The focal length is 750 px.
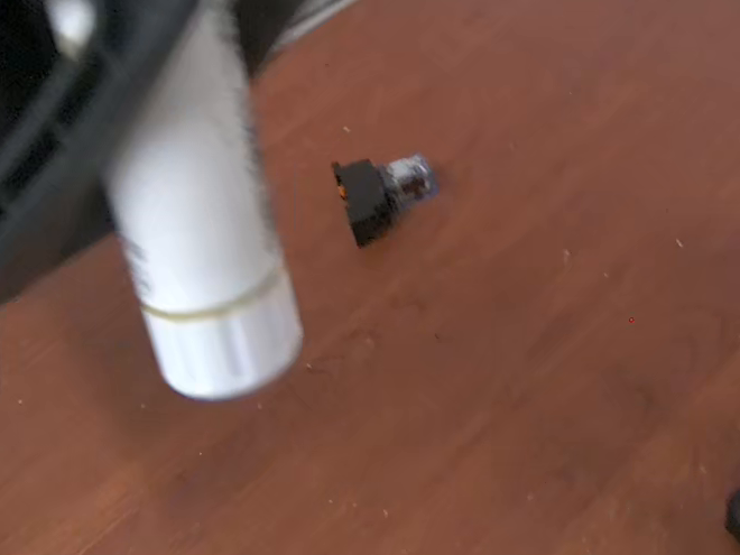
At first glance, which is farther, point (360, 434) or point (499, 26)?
point (499, 26)

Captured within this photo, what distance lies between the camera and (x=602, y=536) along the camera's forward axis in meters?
0.356

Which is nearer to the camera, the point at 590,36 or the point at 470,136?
the point at 470,136

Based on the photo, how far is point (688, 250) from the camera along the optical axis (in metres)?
0.449

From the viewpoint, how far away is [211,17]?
0.101 meters

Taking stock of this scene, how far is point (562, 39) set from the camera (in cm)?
63.3

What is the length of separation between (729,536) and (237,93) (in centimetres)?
31.8

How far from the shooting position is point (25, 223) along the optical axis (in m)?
0.107

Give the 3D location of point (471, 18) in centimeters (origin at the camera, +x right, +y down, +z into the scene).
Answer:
(9.2, -22.9, 69.4)

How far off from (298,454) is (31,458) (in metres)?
0.176

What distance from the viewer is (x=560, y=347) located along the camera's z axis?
1.406 ft

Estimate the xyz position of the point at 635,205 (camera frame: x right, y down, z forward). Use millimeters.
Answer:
(166, -44, 484)

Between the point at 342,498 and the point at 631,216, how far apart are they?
0.790 feet

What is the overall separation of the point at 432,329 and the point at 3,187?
1.201 feet

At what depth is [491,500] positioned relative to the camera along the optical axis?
379 mm

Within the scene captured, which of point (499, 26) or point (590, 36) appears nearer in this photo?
point (590, 36)

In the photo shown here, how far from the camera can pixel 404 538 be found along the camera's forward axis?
0.378 metres

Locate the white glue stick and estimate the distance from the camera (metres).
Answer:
(200, 201), 0.110 metres
